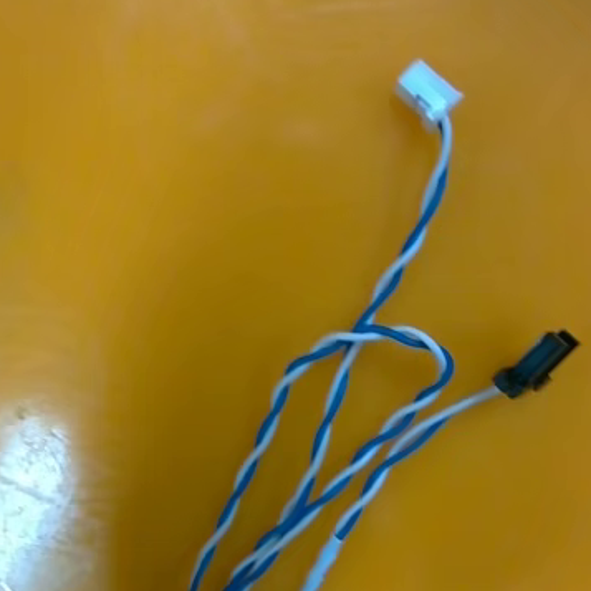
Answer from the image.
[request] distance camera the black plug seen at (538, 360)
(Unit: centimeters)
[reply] The depth is 9.5 centimeters.
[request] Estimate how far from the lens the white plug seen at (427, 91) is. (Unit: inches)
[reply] It's 3.6 inches away.
